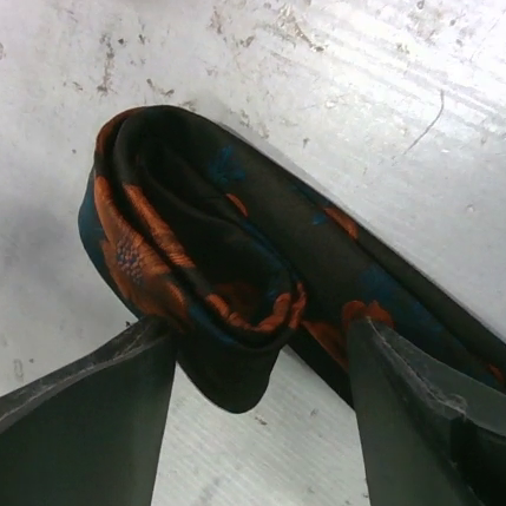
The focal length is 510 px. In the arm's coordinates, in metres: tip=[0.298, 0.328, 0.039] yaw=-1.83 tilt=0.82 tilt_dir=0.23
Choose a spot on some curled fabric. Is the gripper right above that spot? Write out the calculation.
Curled fabric: pixel (227, 253)
Going straight down, the gripper lands at: (259, 326)
Offset right in the picture ≈ -0.013 m
Offset up in the picture ≈ 0.020 m
Picture right, in the arm's axes = (cos(yaw), sin(yaw)) = (cos(-1.83), sin(-1.83)) = (-0.256, -0.967)
Picture up, in the arm's axes = (-sin(yaw), cos(yaw)) = (0.967, -0.256)
Move = offset right × picture right + offset up × picture up = -0.013 × (-0.256, -0.967) + 0.020 × (0.967, -0.256) = (0.023, 0.007) m
Target = tip + move = (0.298, 0.328) + (0.023, 0.007) = (0.321, 0.335) m
Distance to move = √(0.023² + 0.007²) = 0.024 m
Lined up (within 0.02 m)? 0.024 ≥ 0.02, so no
